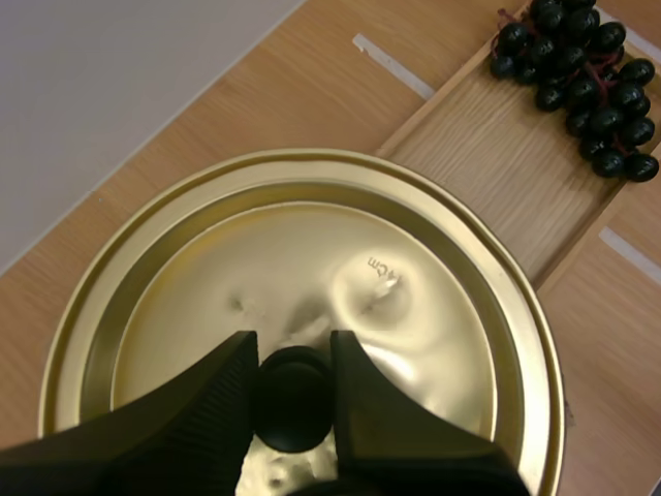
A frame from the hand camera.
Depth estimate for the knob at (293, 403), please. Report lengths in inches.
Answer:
Its depth is about 4.5 inches.
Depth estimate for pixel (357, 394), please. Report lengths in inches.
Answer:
Its depth is about 3.1 inches.
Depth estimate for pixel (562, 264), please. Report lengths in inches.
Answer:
Its depth is about 11.1 inches.
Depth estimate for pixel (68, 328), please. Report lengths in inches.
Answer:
Its depth is about 5.4 inches.
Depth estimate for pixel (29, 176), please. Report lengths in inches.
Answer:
Its depth is about 12.5 inches.
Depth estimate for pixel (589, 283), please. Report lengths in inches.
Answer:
Its depth is about 12.0 inches.
